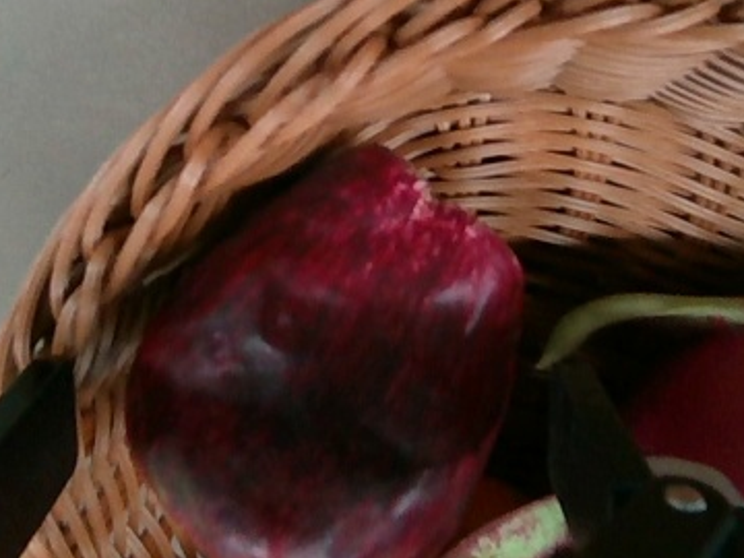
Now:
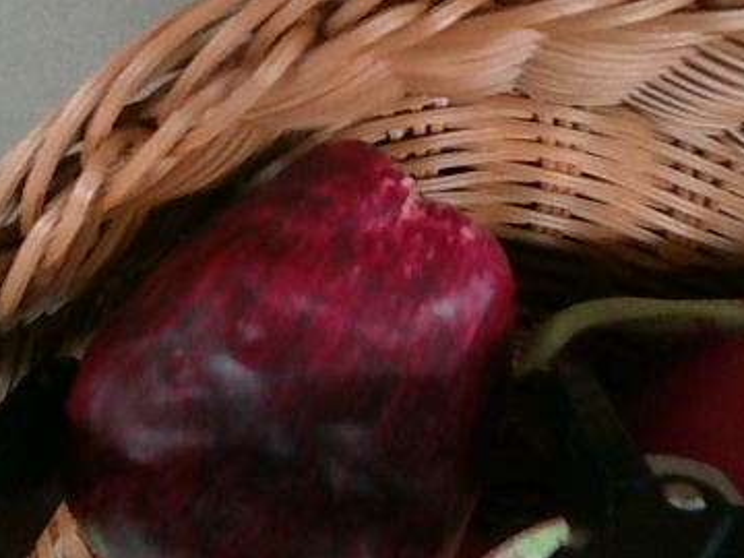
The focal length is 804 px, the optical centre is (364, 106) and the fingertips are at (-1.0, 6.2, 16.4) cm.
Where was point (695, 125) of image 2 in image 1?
[716, 118]
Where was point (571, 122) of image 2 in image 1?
[602, 116]
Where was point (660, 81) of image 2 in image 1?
[684, 80]
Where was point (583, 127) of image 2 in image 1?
[614, 119]
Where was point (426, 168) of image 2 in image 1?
[470, 157]
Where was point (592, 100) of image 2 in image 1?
[621, 96]
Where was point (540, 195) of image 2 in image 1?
[573, 181]
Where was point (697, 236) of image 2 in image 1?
[718, 220]
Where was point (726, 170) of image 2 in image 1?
out of view
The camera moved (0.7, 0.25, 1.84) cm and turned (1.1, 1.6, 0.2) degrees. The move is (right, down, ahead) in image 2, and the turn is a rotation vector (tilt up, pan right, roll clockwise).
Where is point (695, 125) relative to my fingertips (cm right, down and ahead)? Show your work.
Same point in image 1: (716, 118)
Lens distortion: small
With the camera's turn undone = (716, 118) rotated by (-1.1, -1.6, -0.2) degrees = (690, 132)
Disparity in y = 132 - 125 = 7 px, too small to triangulate
Estimated depth ~ 16.0 cm
Right of the camera = (x - centre x) * depth / focal length = (695 - 364) * 16.0 / 804 = 6.6 cm
Down from the camera = (y - centre y) * depth / focal length = (125 - 106) * 16.0 / 804 = 0.4 cm
From the fingertips = (right, down, depth) - fingertips = (6.6, 0.4, 16.0) - (-1.0, 6.2, 16.4) = (7.6, -5.8, -0.4) cm
Between the fingers? no
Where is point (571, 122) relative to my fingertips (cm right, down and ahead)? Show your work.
Same point in image 1: (602, 116)
Lens distortion: small
With the camera's turn undone = (602, 116) rotated by (-1.1, -1.6, -0.2) degrees = (578, 131)
Disparity in y = 131 - 122 = 9 px, too small to triangulate
Estimated depth ~ 16.4 cm
Right of the camera = (x - centre x) * depth / focal length = (571 - 364) * 16.4 / 804 = 4.2 cm
Down from the camera = (y - centre y) * depth / focal length = (122 - 106) * 16.4 / 804 = 0.3 cm
From the fingertips = (right, down, depth) - fingertips = (4.2, 0.3, 16.4) - (-1.0, 6.2, 16.4) = (5.2, -5.9, 0.0) cm
Between the fingers? no
